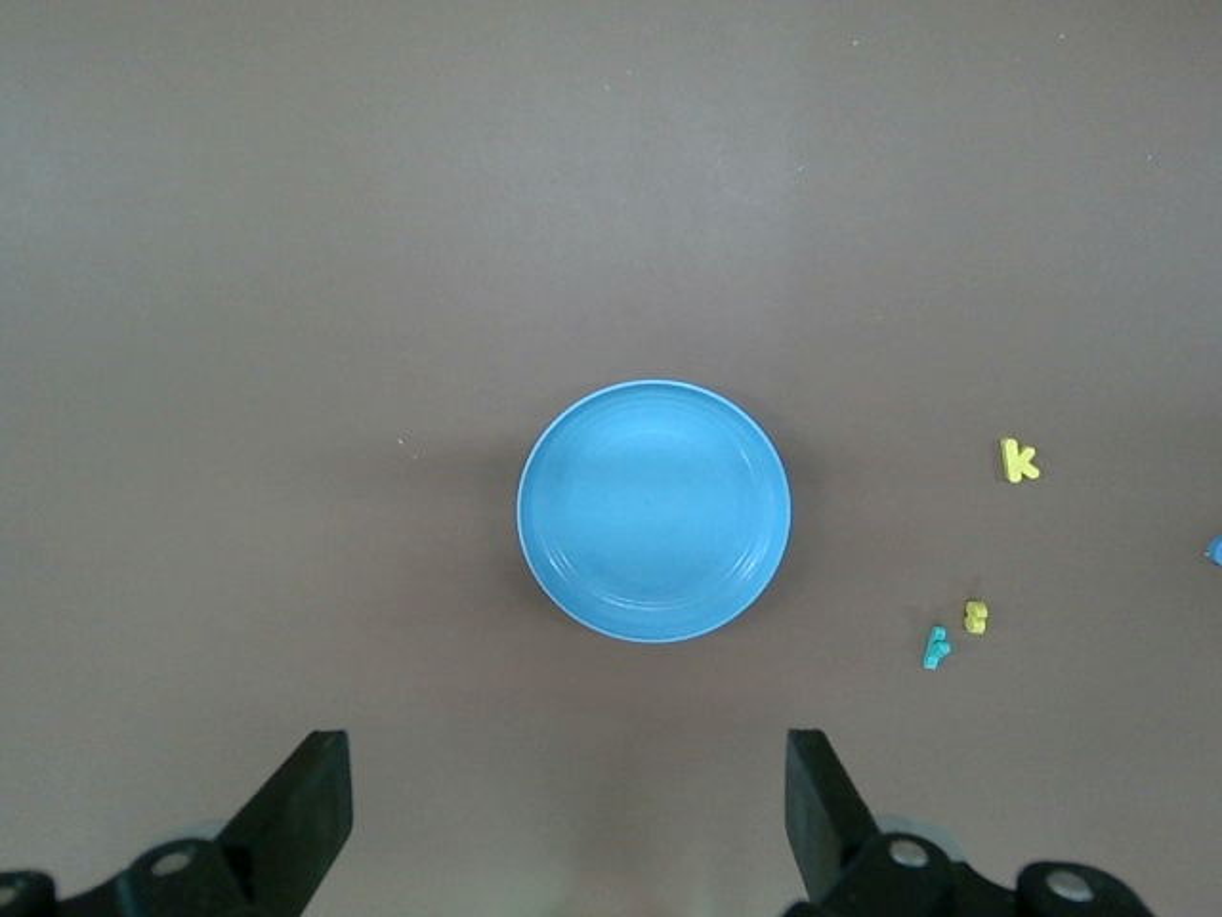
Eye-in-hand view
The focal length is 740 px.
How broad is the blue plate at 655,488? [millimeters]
approx. 196 millimeters

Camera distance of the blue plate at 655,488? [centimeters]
approx. 55.0 centimeters

